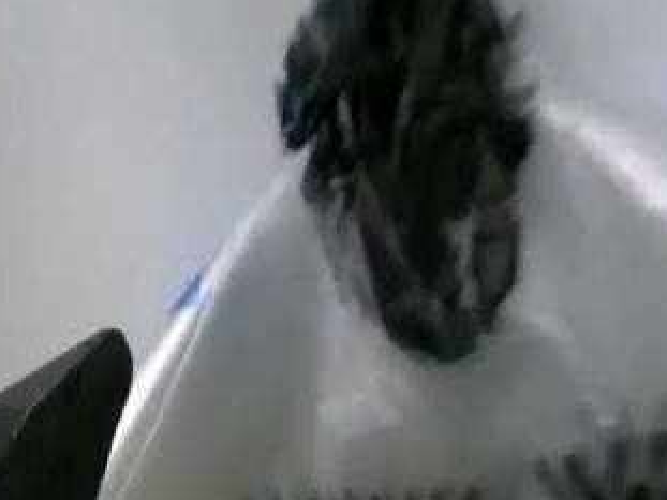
- Does the camera see pixel (232, 305) at a greater distance than pixel (196, 26)?
- No
- Distance from camera to pixel (372, 310): does it exceed 100 millimeters?
- Yes
- Determine the distance from pixel (234, 325) to pixel (417, 18). [millimetres] Reply in plain English.
- Measured point to point, pixel (234, 325) and pixel (417, 18) are 112 millimeters apart.
- What's the distance from my viewpoint to pixel (417, 18)? [millimetres] Reply in plain English.
- The depth of pixel (417, 18) is 247 millimeters.
